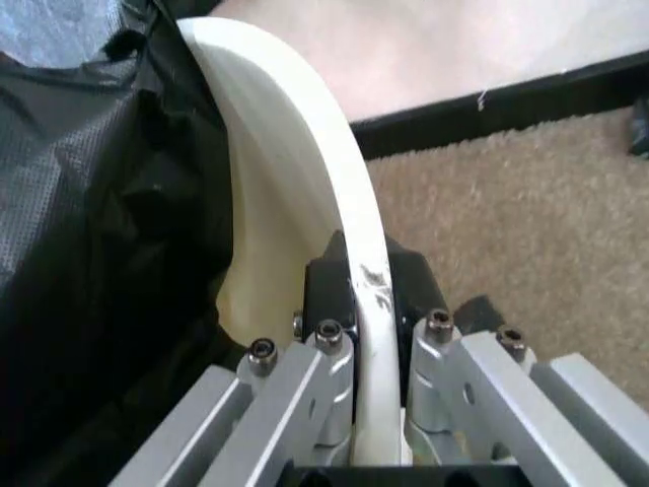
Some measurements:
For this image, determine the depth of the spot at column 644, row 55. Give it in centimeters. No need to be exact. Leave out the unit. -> 30
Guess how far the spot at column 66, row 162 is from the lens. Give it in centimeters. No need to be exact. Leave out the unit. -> 13
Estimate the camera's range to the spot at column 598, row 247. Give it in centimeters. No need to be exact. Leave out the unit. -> 32
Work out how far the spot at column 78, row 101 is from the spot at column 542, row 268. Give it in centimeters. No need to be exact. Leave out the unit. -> 39
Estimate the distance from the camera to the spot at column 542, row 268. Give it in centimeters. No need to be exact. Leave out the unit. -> 33
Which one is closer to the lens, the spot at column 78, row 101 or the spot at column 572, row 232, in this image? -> spot at column 78, row 101
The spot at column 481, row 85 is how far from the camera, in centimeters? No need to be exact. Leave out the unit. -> 34
